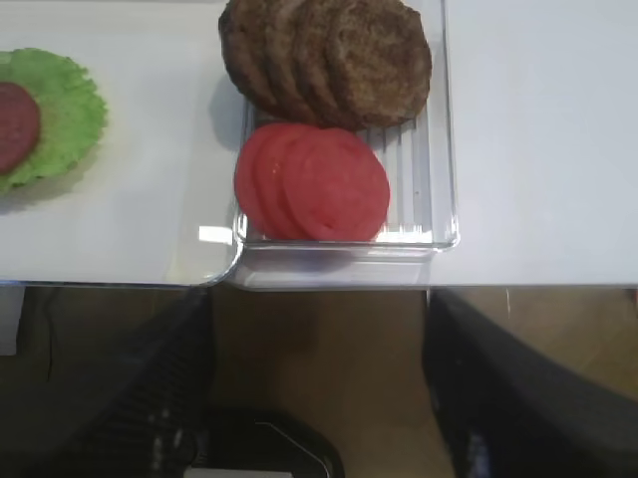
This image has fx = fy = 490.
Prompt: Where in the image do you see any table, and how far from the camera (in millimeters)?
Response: x=539, y=140, 349 mm

